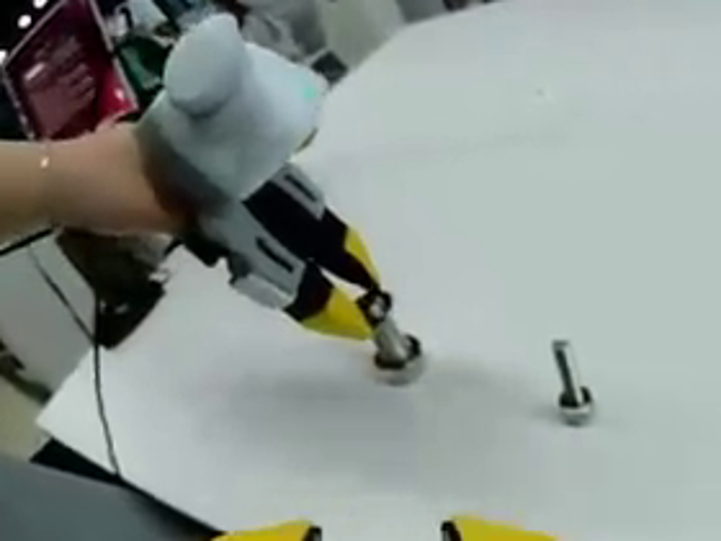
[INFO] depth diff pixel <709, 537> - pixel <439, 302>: -228 millimetres
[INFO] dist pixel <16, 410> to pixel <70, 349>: 778 millimetres
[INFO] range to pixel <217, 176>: 242 millimetres
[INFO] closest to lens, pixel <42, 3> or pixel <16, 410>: pixel <16, 410>
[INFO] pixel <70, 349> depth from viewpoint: 2407 millimetres
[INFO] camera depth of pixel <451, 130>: 663 millimetres
